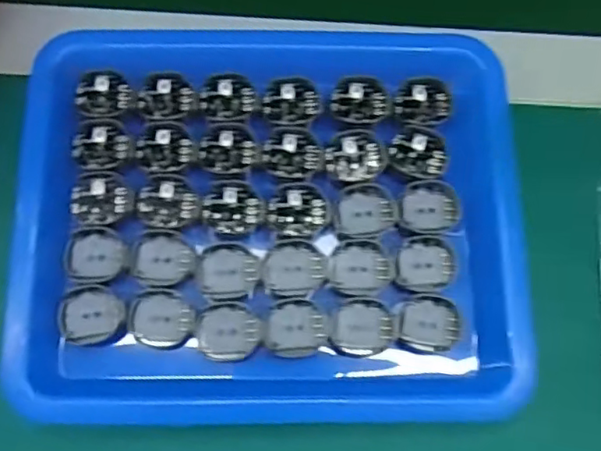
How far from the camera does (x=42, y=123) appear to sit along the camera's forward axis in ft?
0.865

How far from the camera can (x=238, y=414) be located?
0.263 m

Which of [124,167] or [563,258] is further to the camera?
[563,258]

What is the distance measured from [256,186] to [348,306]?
0.068 m

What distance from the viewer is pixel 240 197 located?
275 millimetres

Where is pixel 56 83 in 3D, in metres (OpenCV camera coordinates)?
(-0.112, -0.065, 0.270)

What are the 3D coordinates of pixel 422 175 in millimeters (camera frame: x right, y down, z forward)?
(57, -23, 284)

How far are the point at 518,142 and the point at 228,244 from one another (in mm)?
169

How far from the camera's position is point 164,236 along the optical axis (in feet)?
0.886

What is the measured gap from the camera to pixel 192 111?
28.3 centimetres

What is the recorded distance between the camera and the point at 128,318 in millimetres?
259

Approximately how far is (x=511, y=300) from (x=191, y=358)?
13.9cm

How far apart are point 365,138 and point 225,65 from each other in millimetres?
76

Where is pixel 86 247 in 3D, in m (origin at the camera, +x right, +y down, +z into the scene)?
(-0.096, 0.010, 0.266)

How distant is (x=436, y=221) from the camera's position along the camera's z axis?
282 mm

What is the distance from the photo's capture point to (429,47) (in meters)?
0.290

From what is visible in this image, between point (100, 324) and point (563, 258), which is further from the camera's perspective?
point (563, 258)

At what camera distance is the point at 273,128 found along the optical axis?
28.4 cm

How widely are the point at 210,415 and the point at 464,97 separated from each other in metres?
0.186

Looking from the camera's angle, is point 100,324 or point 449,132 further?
point 449,132
